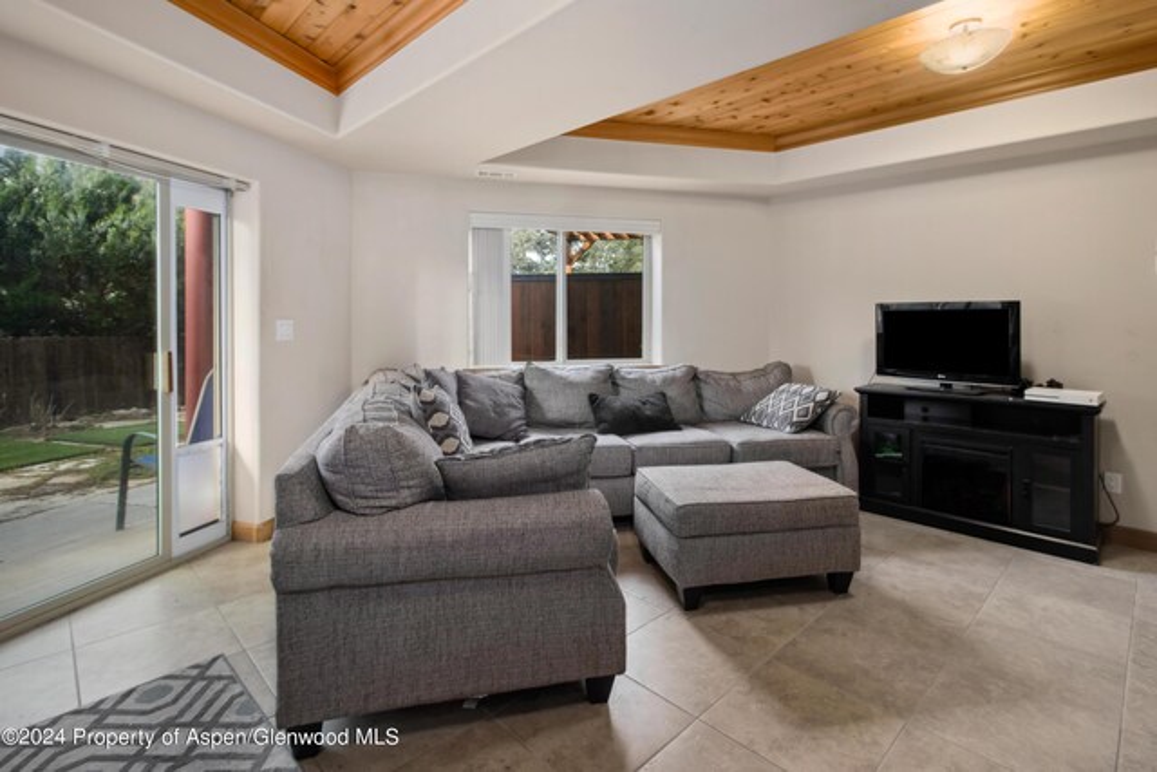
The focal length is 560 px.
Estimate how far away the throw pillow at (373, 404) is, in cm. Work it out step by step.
Edge pixels: (335, 420), (420, 420)
True size ≈ 34.2 cm
Apparent size = 420 - 335 = 85 px
Distance = focal length · true size / apparent size = 560 · 34.2 / 85 = 225.3 cm
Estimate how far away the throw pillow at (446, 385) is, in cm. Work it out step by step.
Edge pixels: (424, 369), (459, 398)
True size ≈ 29.5 cm
Apparent size = √((459 - 424)² + (398 - 369)²) = 45 px
Distance = focal length · true size / apparent size = 560 · 29.5 / 45 = 367.1 cm
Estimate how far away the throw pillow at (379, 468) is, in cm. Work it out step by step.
Edge pixels: (316, 456), (442, 456)
True size ≈ 38.0 cm
Apparent size = 442 - 316 = 126 px
Distance = focal length · true size / apparent size = 560 · 38.0 / 126 = 168.9 cm
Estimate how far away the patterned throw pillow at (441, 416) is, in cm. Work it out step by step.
Edge pixels: (426, 385), (451, 455)
True size ≈ 35.0 cm
Apparent size = √((451 - 426)² + (455 - 385)²) = 74 px
Distance = focal length · true size / apparent size = 560 · 35.0 / 74 = 264.9 cm
